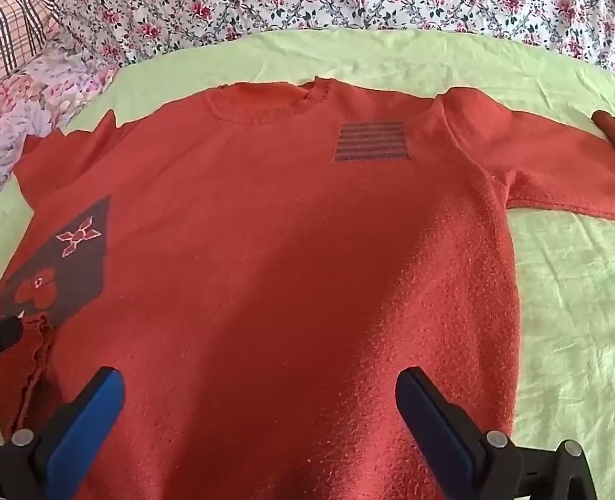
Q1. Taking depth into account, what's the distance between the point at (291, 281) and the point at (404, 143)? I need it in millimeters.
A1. 182

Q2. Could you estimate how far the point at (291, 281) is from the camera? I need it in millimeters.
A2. 173

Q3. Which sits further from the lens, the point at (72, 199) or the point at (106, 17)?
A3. point at (106, 17)

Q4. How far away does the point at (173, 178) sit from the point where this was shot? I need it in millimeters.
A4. 250

